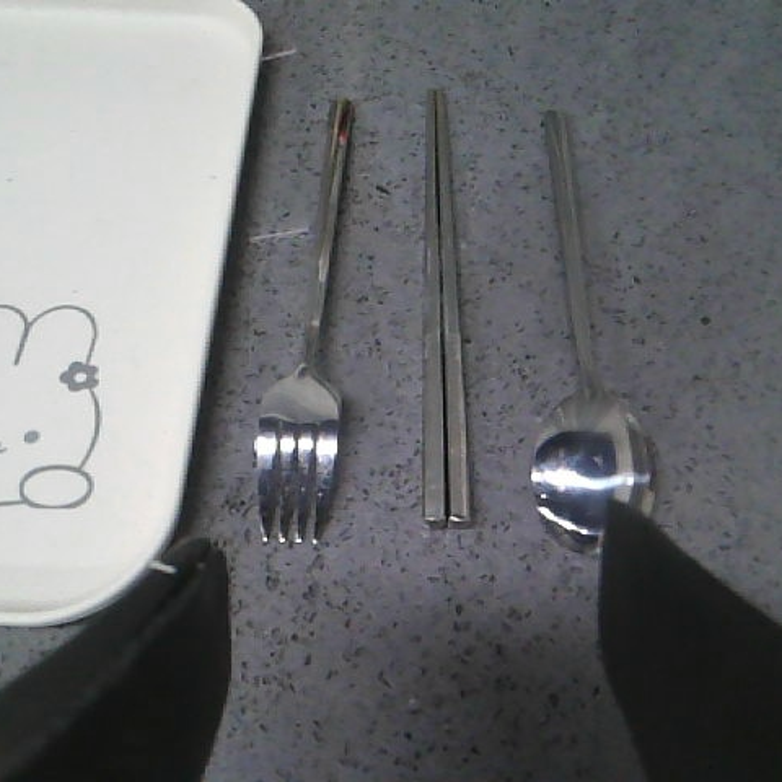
**Question:** is the thin shiny fork left of the jaws
A) No B) Yes
**Answer:** B) Yes

**Question:** how far do the fingers have to go forward to get to the thin shiny fork
A) 2.2 inches B) 4.7 inches C) 10.0 inches D) 21.3 inches
**Answer:** B) 4.7 inches

